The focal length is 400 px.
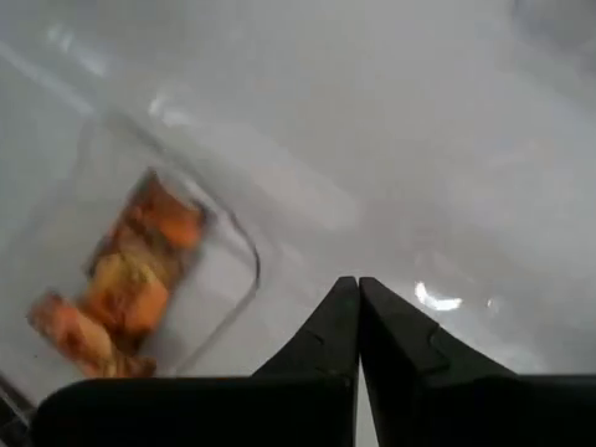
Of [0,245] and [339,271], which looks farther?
[0,245]

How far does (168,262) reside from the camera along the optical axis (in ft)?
1.230

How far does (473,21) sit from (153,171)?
33.0 centimetres

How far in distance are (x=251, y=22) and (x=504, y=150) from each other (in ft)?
0.866

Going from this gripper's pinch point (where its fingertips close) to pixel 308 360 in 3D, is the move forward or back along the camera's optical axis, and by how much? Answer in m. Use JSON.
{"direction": "back", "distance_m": 0.046}

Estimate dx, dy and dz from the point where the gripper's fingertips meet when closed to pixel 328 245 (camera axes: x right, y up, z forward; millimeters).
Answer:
(12, -1, 262)

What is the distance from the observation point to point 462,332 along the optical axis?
0.347 meters

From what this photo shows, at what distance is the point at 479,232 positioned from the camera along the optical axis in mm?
345

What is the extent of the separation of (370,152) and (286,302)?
0.159 metres

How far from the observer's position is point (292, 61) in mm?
380

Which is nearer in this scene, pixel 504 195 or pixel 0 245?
pixel 504 195

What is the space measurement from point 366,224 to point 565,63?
22.0cm

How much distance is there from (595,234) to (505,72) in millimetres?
159

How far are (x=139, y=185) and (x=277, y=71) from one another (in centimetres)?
17.6

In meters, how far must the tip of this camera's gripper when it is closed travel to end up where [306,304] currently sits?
0.272

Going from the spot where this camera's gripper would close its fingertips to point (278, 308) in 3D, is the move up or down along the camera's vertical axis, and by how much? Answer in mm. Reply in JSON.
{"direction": "down", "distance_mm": 61}

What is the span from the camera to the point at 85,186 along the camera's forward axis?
0.419 metres

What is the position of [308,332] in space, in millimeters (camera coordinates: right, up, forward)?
(2, -19, 72)

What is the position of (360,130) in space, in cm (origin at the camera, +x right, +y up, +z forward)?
(5.8, 8.5, 36.6)

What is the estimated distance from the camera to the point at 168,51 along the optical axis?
40.4 cm

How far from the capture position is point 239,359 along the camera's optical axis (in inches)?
15.16

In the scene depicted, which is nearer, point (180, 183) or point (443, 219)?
point (443, 219)

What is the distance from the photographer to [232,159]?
390mm

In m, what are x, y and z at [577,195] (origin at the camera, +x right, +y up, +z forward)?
(0.241, 0.024, 0.330)

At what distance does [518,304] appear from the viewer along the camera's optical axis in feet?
1.108
